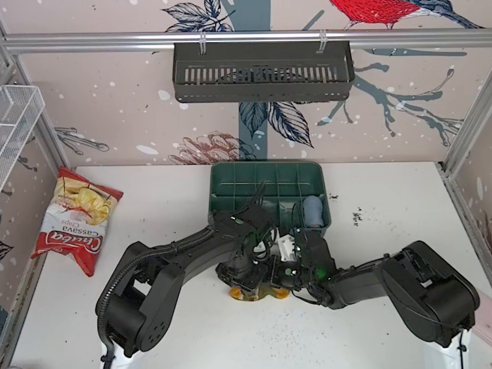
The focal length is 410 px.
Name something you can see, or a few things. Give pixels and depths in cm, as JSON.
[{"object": "red chips bag", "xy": [80, 208], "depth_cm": 105.2}, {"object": "black hanging basket", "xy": [202, 74], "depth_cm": 94.7}, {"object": "grey rolled item in tray", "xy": [312, 207], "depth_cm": 104.0}]
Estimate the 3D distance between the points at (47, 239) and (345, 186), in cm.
80.8
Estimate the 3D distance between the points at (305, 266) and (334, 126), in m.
0.50
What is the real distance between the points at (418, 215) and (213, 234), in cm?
69.9
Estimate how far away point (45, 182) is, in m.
1.18
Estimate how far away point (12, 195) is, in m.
1.01
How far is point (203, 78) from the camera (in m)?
0.95
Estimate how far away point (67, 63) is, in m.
1.00
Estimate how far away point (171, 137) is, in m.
1.19
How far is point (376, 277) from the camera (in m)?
0.60
